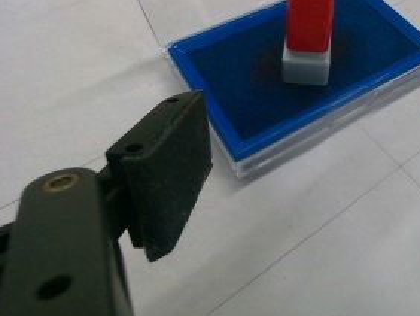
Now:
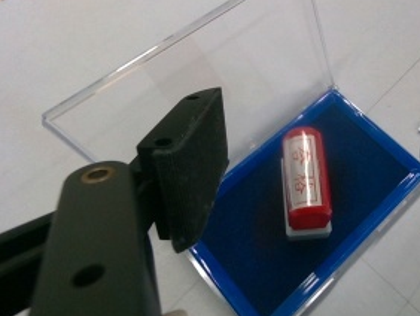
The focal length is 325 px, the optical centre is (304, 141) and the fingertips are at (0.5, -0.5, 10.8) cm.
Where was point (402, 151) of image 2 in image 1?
[415, 31]
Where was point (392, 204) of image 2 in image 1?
[397, 70]
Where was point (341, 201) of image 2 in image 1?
[345, 61]
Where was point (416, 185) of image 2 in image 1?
out of view
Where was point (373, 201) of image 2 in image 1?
[377, 66]
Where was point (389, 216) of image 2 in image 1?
[392, 81]
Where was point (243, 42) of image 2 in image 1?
out of view
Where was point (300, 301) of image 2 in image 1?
[282, 132]
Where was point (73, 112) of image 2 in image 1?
out of view
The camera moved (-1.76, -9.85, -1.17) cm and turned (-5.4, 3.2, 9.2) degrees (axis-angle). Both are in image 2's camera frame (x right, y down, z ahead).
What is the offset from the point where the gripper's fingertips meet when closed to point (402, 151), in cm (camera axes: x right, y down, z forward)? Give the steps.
In image 1: (415, 31)
Lens distortion: small
Corrected for the turn = (415, 31) rotated by (5.4, -3.2, -9.2) degrees = (377, -18)
Parallax in y = -18 − 151 = -169 px
Pixels from centre = -18 − 141 = -159 px
Depth = (focal length × move down − pixels from centre × move ahead) / parallax = (325 × (-9.85) − (-159) × (-1.17)) / (-169) = (-3201.25 − 186.03) / (-169) = -3387.28 / (-169) = 20.0 cm
Right of the camera = (x − centre x) × depth / focal length = (402 − 304) × 20.0 / 325 = 6.0 cm
Down from the camera = (y − centre y) × depth / focal length = (151 − 141) × 20.0 / 325 = 0.6 cm
Offset = (right, down, depth) − fingertips = (6.0, 0.6, 20.0) − (0.5, -0.5, 10.8) = (5.5, 1.1, 9.2) cm
Between the fingers? no
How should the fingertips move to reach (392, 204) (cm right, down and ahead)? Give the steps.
In image 1: (397, 70)
Lens distortion: small
Corrected for the turn = (397, 70) rotated by (5.4, -3.2, -9.2) degrees = (365, 26)
Parallax in y = 26 − 204 = -178 px
Pixels from centre = 26 − 141 = -115 px
Depth = (focal length × move down − pixels from centre × move ahead) / parallax = (325 × (-9.85) − (-115) × (-1.17)) / (-178) = (-3201.25 − 134.55) / (-178) = -3335.8 / (-178) = 18.7 cm
Right of the camera = (x − centre x) × depth / focal length = (392 − 304) × 18.7 / 325 = 5.1 cm
Down from the camera = (y − centre y) × depth / focal length = (204 − 141) × 18.7 / 325 = 3.6 cm
Offset = (right, down, depth) − fingertips = (5.1, 3.6, 18.7) − (0.5, -0.5, 10.8) = (4.6, 4.1, 7.9) cm
Between the fingers? no
